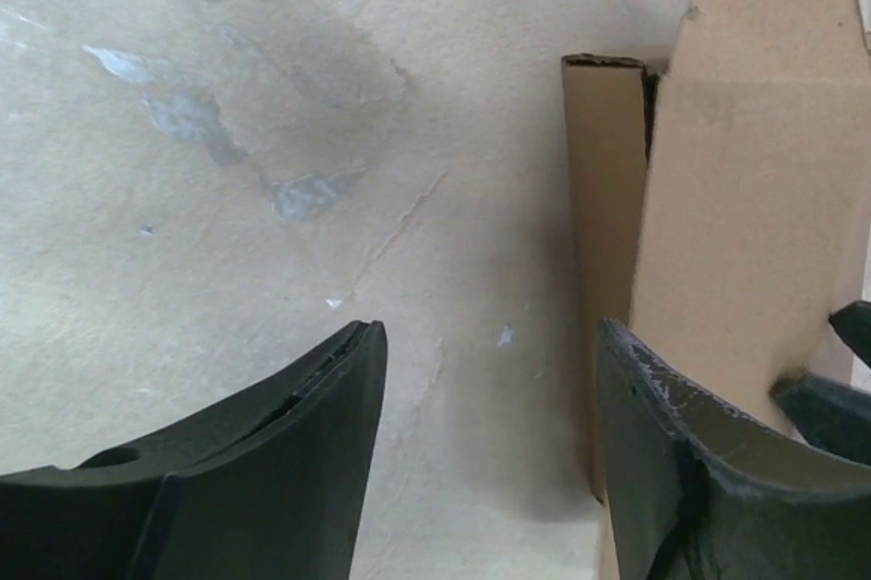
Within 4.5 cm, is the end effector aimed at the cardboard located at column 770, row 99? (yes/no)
No.

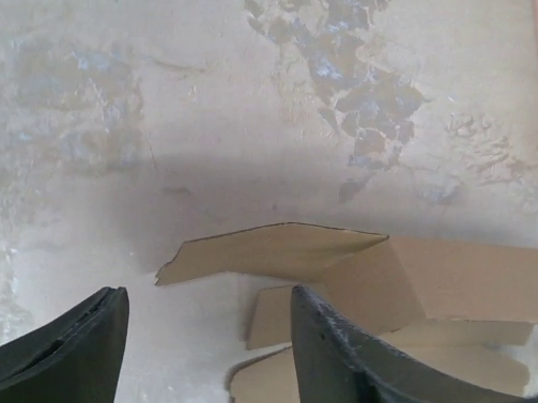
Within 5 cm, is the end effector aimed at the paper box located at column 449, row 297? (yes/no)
No.

